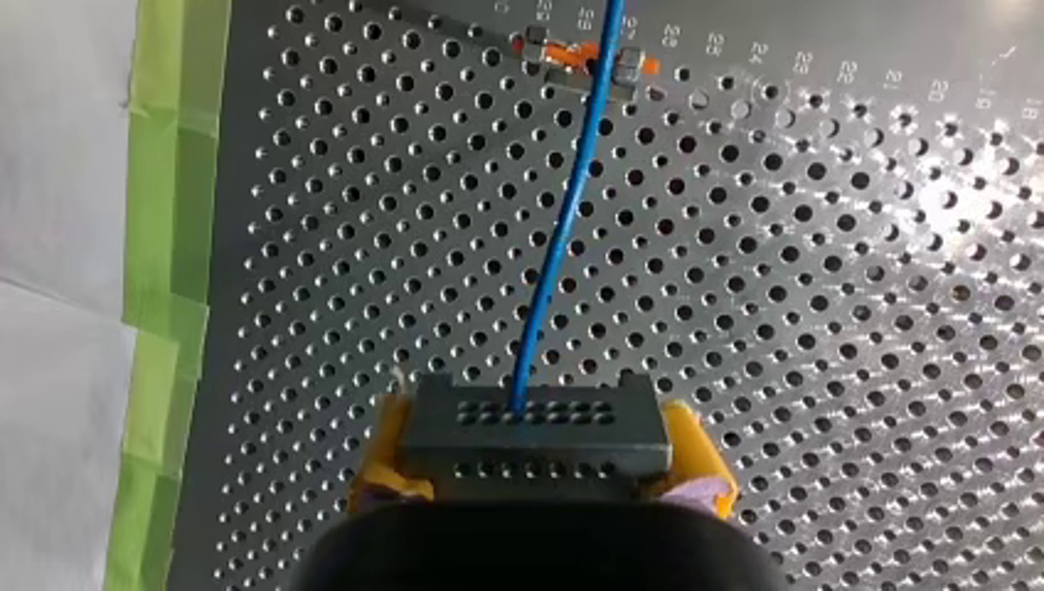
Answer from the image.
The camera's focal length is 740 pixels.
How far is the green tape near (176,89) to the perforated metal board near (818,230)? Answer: 330mm
